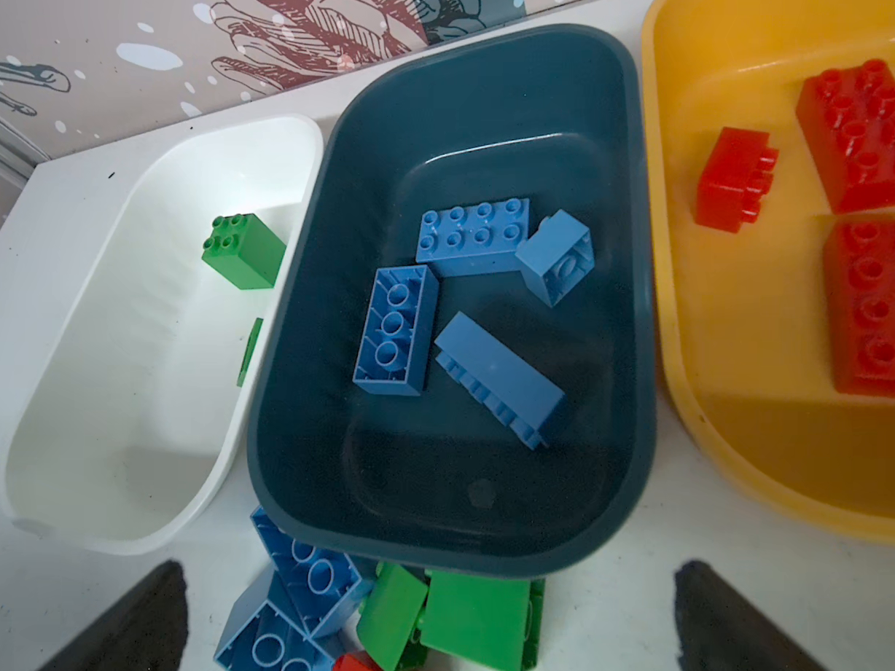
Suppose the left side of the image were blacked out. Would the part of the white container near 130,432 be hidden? yes
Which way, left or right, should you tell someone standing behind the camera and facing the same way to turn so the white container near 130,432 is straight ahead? left
